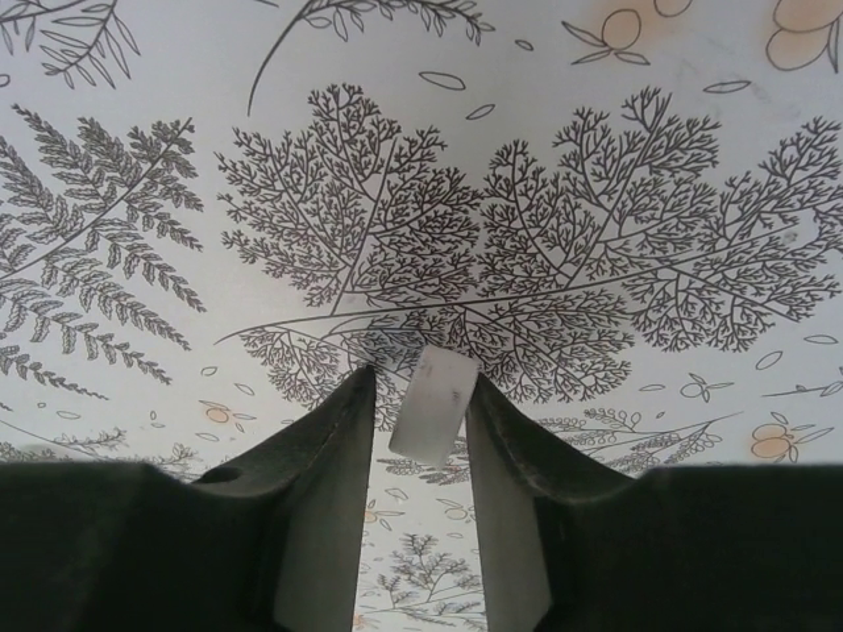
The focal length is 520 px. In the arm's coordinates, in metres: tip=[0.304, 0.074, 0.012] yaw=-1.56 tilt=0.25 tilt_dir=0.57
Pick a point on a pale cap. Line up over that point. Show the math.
Pale cap: at (435, 402)
Where the gripper would land: (418, 380)
Error right in the image ≈ 0.006 m
Error up in the image ≈ 0.008 m (as if seen from straight overhead; perspective puts the point's pixel below the landing spot)
Image right, in the arm's axes = (cos(yaw), sin(yaw)) = (cos(-1.56), sin(-1.56)) = (0.011, -1.000)
Image up, in the arm's axes = (-sin(yaw), cos(yaw)) = (1.000, 0.011)
Move = error right × image right + error up × image up = 0.006 × (0.011, -1.000) + 0.008 × (1.000, 0.011) = (0.008, -0.006) m
New position = tip + move = (0.304, 0.074) + (0.008, -0.006) = (0.312, 0.068) m
Distance to move = √(0.008² + (-0.006)²) = 0.010 m
Lined up already (within 0.02 m)? 0.010 < 0.02, so yes
